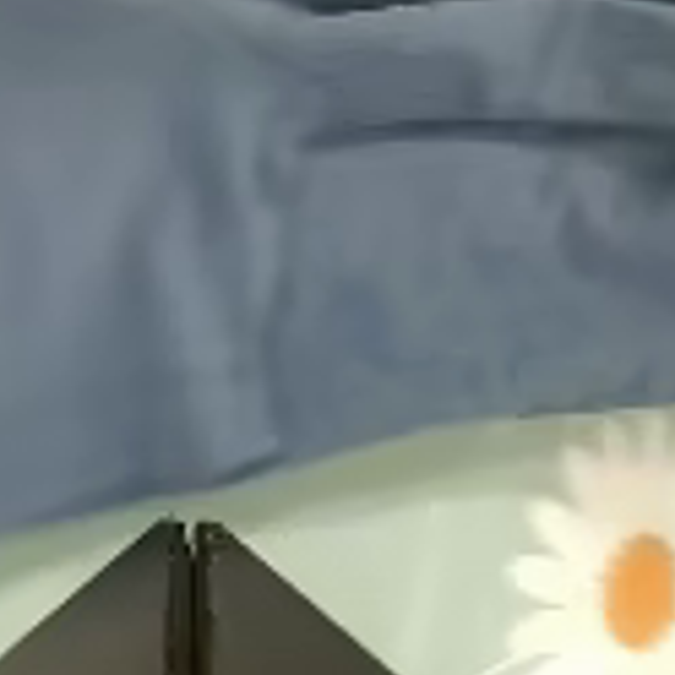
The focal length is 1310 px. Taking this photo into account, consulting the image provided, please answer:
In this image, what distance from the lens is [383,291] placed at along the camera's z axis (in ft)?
1.239

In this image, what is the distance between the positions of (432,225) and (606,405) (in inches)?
3.63

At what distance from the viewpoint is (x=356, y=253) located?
37.2cm

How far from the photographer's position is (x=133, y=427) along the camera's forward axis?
32.8 centimetres

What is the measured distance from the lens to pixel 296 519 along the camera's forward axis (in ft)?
1.175

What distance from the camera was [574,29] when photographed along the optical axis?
0.417 meters

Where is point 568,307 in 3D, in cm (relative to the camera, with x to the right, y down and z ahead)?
(7.3, -0.9, 42.3)

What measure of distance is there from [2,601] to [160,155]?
118 mm

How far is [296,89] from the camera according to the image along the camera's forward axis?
359 millimetres

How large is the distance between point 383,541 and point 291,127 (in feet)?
0.394

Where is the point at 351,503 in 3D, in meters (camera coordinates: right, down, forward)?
(0.004, 0.047, 0.370)

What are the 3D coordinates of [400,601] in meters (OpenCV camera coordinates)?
(0.018, 0.077, 0.380)

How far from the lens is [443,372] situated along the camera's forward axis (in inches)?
15.38

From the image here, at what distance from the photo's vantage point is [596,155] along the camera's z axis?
429 millimetres

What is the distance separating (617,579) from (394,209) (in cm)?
15.0

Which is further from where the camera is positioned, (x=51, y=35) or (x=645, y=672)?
(x=645, y=672)

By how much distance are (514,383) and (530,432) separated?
0.056 ft

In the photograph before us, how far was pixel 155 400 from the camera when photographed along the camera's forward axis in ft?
1.088

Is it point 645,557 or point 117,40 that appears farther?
point 645,557

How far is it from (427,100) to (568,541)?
0.147 metres
